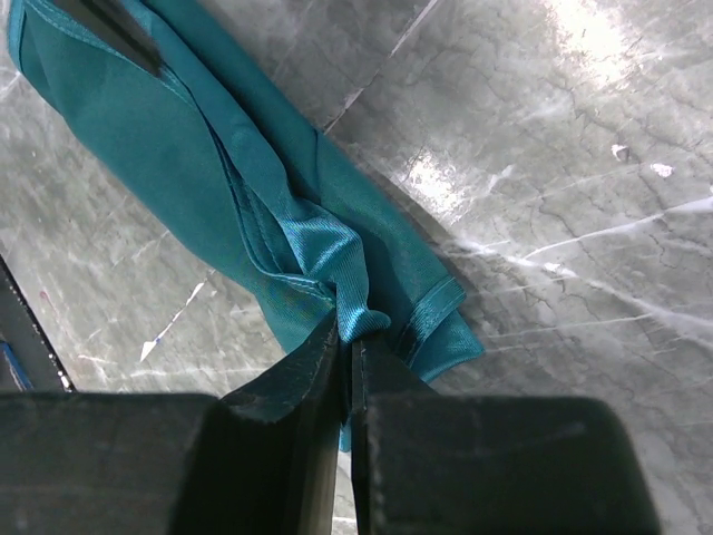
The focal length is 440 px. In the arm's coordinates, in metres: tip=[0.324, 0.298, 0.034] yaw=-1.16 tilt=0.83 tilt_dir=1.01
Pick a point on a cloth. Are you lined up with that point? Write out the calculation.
Cloth: at (256, 192)
Spot straight below the gripper: (377, 304)
Error right in the image ≈ -0.027 m
Error up in the image ≈ 0.042 m
Image right, in the arm's axes = (cos(yaw), sin(yaw)) = (cos(-1.16), sin(-1.16)) = (0.399, -0.917)
Image up, in the arm's axes = (-sin(yaw), cos(yaw)) = (0.917, 0.399)
Move = error right · image right + error up · image up = -0.027 · (0.399, -0.917) + 0.042 · (0.917, 0.399) = (0.028, 0.042) m
New position = tip + move = (0.324, 0.298) + (0.028, 0.042) = (0.352, 0.340) m
Length of the move = √(0.028² + 0.042²) = 0.050 m
Lined up (within 0.02 m)? 0.050 ≥ 0.02, so no
